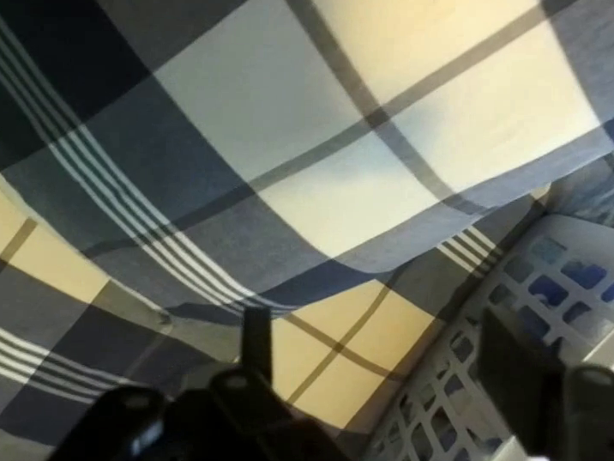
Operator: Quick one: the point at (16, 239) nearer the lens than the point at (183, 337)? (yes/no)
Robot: yes
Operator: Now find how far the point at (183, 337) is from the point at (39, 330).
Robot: Roughly 12.5 cm in a straight line.
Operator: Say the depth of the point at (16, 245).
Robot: Looks like 48.6 cm.
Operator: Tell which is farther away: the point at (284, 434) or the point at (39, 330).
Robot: The more distant is the point at (39, 330).
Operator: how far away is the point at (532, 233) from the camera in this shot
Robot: The point at (532, 233) sits about 61.3 cm away.
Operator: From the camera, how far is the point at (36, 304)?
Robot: Roughly 51.0 cm.
